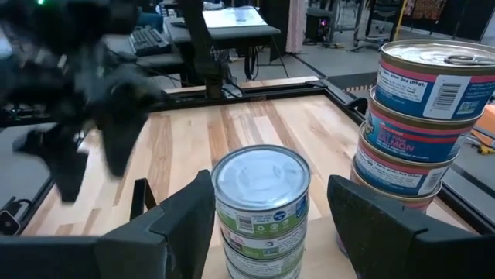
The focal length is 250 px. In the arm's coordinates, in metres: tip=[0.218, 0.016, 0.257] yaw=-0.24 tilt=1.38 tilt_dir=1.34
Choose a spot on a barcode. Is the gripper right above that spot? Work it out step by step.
Barcode: pixel (449, 89)
Spot straight below the gripper: below the image
Offset right in the image ≈ 0.129 m
Offset up in the image ≈ 0.084 m
Image right, in the arm's axes = (cos(yaw), sin(yaw)) = (cos(-0.24), sin(-0.24)) = (0.971, -0.238)
Image up, in the arm's axes = (-sin(yaw), cos(yaw)) = (0.238, 0.971)
Move = offset right * image right + offset up * image up = 0.129 * (0.971, -0.238) + 0.084 * (0.238, 0.971) = (0.145, 0.051) m
New position = tip + move = (0.218, 0.016) + (0.145, 0.051) = (0.363, 0.067) m
Distance to move = sqrt(0.145^2 + 0.051^2) = 0.154 m
Lined up (within 0.02 m)? 0.154 >= 0.02, so no
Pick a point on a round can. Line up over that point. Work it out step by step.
Round can: pixel (435, 81)
Spot straight below the gripper: below the image
Offset right in the image ≈ 0.120 m
Offset up in the image ≈ 0.088 m
Image right, in the arm's axes = (cos(yaw), sin(yaw)) = (cos(-0.24), sin(-0.24)) = (0.971, -0.238)
Image up, in the arm's axes = (-sin(yaw), cos(yaw)) = (0.238, 0.971)
Move = offset right * image right + offset up * image up = 0.120 * (0.971, -0.238) + 0.088 * (0.238, 0.971) = (0.137, 0.057) m
New position = tip + move = (0.218, 0.016) + (0.137, 0.057) = (0.355, 0.073) m
Distance to move = sqrt(0.137^2 + 0.057^2) = 0.148 m
Lined up already (within 0.02 m)? 0.148 >= 0.02, so no
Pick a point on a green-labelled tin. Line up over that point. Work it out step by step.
Green-labelled tin: pixel (271, 248)
Spot straight below the gripper: below the image
Offset right in the image ≈ 0.002 m
Offset up in the image ≈ 0.047 m
Image right, in the arm's axes = (cos(yaw), sin(yaw)) = (cos(-0.24), sin(-0.24)) = (0.971, -0.238)
Image up, in the arm's axes = (-sin(yaw), cos(yaw)) = (0.238, 0.971)
Move = offset right * image right + offset up * image up = 0.002 * (0.971, -0.238) + 0.047 * (0.238, 0.971) = (0.013, 0.045) m
New position = tip + move = (0.218, 0.016) + (0.013, 0.045) = (0.231, 0.061) m
Distance to move = sqrt(0.013^2 + 0.045^2) = 0.047 m
Lined up already (within 0.02 m)? 0.047 >= 0.02, so no
